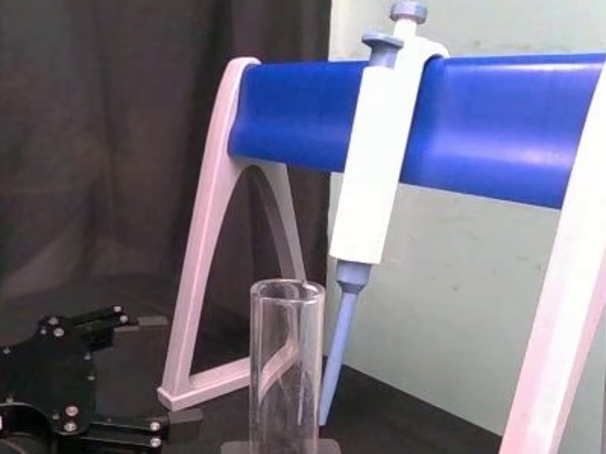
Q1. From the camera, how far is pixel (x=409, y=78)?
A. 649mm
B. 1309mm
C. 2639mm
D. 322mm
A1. D

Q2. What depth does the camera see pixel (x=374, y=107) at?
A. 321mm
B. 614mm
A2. A

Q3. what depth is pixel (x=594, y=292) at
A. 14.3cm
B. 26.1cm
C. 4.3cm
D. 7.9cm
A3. B

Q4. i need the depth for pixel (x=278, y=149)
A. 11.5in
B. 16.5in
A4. B

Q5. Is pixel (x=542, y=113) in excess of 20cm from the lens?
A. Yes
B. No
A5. A

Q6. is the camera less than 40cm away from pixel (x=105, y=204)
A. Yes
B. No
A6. B

